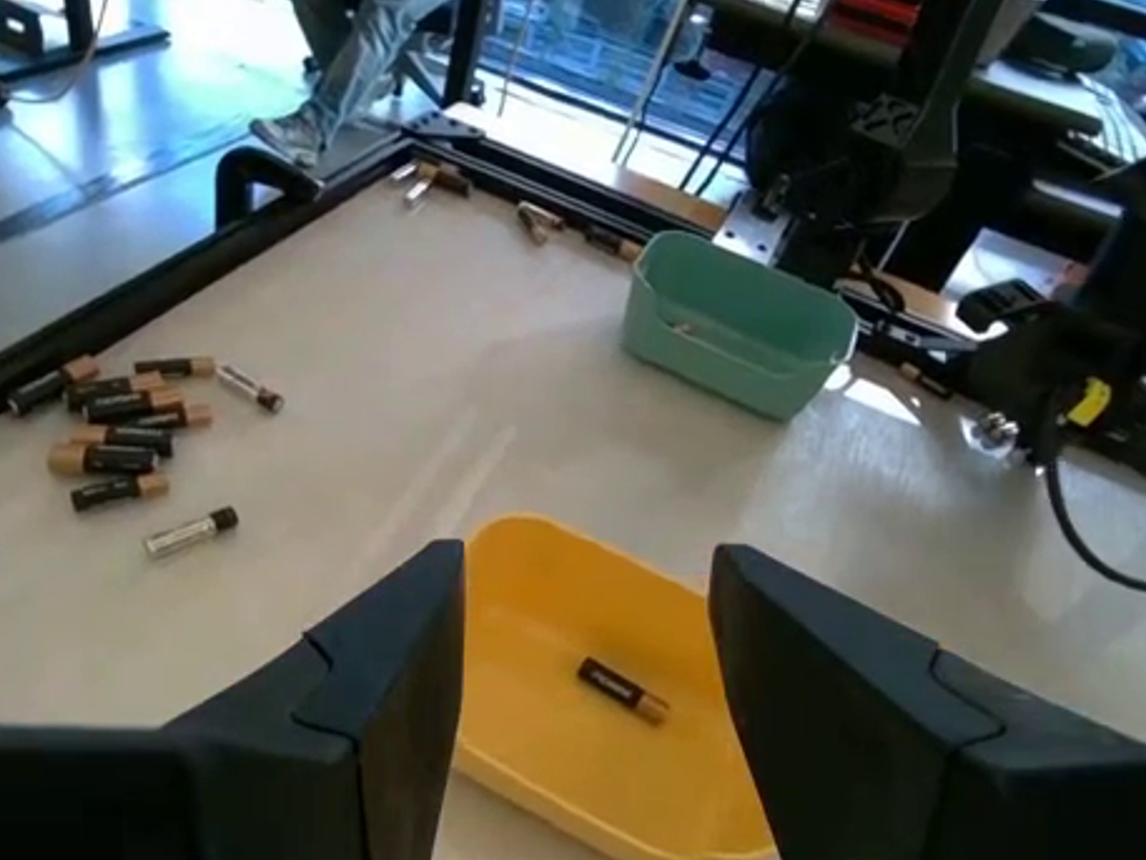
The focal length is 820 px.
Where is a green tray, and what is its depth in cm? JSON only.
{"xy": [735, 324], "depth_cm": 62.9}
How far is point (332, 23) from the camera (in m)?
2.75
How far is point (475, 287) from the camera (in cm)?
60.6
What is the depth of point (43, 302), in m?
1.88
